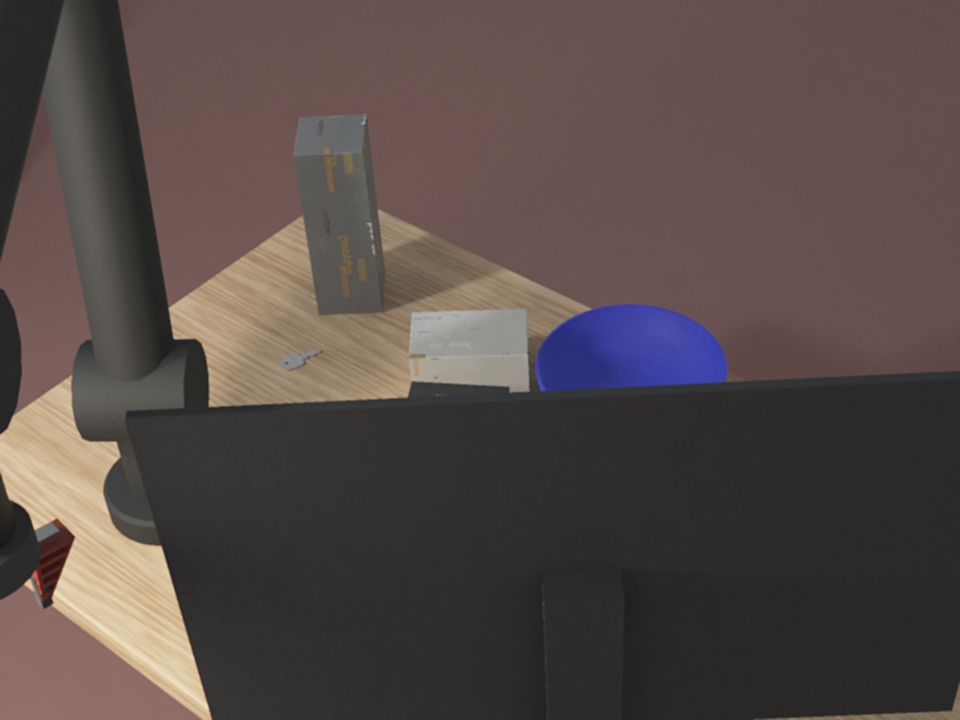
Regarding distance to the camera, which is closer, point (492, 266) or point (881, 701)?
point (881, 701)

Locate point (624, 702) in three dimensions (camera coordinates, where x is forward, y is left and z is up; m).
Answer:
(1.150, -0.110, -0.262)

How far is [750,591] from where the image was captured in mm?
1065

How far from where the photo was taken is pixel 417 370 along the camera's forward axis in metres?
1.556

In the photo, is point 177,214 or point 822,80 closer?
point 177,214

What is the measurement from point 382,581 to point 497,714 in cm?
17.9

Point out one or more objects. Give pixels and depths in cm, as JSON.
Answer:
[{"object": "key", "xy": [297, 360], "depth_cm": 164.6}]

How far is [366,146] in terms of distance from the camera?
63.00 inches

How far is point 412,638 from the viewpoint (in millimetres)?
1094

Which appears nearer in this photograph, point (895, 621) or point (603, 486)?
point (603, 486)

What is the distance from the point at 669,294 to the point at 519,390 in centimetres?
117.7

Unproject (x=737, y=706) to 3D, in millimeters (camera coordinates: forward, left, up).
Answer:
(1156, -198, -266)

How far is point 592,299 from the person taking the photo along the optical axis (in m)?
2.702

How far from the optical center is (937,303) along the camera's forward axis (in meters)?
2.645

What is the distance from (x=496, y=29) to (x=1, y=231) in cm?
258.2

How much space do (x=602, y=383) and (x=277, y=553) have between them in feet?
2.074

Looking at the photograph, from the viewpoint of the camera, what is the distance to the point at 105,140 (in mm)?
1242

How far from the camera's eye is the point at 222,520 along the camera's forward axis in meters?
1.007
